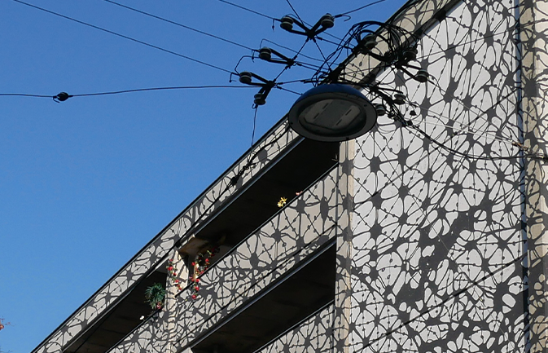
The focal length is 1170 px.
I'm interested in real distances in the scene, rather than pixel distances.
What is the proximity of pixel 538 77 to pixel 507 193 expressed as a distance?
5.64ft

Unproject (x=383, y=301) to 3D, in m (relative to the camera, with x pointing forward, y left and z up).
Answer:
(18.39, -1.72, -1.96)

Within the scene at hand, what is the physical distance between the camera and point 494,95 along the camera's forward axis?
1732 centimetres

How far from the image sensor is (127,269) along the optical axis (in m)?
29.2

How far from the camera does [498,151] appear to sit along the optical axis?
16831 mm

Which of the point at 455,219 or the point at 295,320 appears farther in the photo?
the point at 295,320

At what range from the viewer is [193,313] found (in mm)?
25259

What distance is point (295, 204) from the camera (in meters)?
22.3

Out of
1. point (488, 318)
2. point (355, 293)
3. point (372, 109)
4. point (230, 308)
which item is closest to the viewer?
point (372, 109)

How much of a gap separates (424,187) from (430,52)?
2.42m

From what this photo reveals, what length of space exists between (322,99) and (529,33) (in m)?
6.33

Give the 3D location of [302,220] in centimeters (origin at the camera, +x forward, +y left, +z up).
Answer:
(2190, -53, -82)

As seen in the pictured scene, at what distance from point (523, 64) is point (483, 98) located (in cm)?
98

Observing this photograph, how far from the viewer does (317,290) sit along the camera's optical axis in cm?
2263

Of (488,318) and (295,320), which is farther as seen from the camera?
(295,320)

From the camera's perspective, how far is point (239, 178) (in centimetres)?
2513

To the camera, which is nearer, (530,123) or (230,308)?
(530,123)

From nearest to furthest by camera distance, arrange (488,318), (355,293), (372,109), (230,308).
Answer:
(372,109) < (488,318) < (355,293) < (230,308)

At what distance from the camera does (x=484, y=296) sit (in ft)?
53.1

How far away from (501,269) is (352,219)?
437cm

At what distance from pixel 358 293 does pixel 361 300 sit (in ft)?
0.54

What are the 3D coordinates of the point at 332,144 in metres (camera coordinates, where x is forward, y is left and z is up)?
(22.21, -1.11, 0.60)

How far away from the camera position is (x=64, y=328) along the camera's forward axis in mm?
31881
